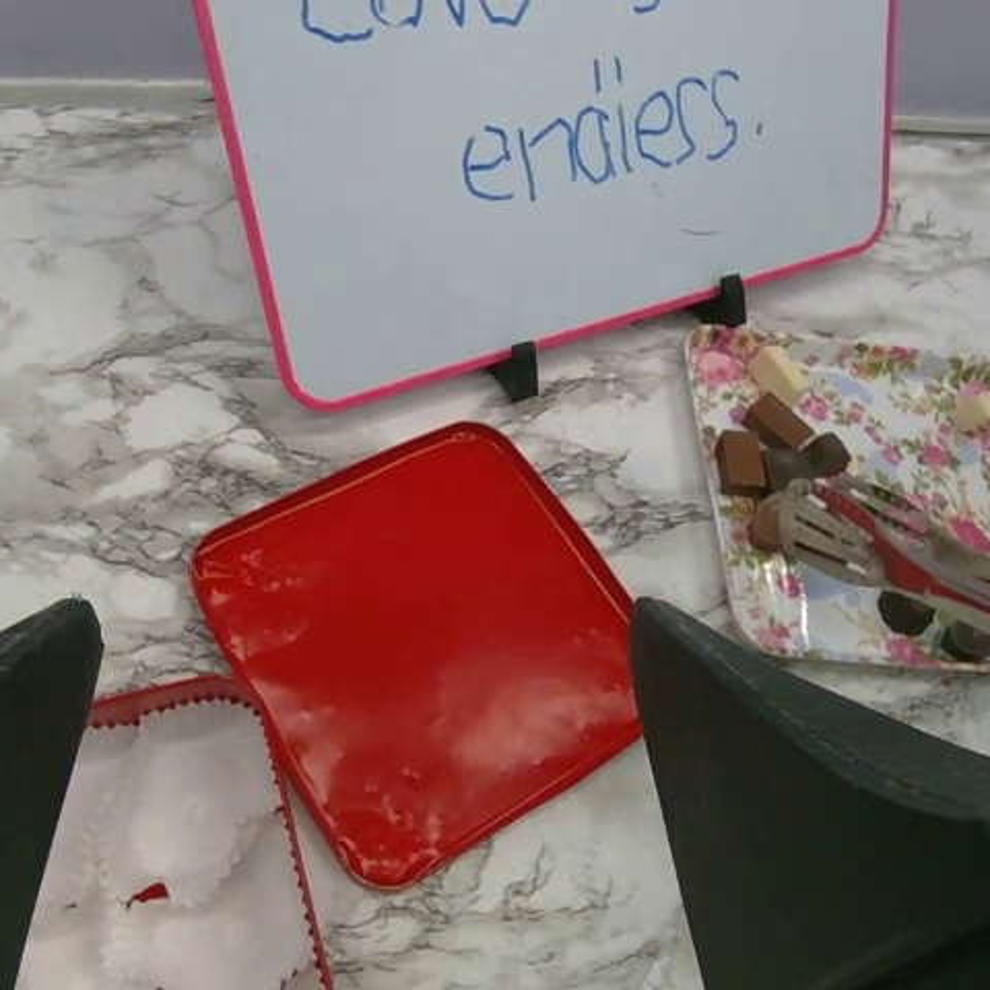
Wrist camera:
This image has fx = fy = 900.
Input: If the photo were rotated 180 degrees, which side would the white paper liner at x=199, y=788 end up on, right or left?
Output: Right.
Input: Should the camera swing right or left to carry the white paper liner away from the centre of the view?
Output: Right.
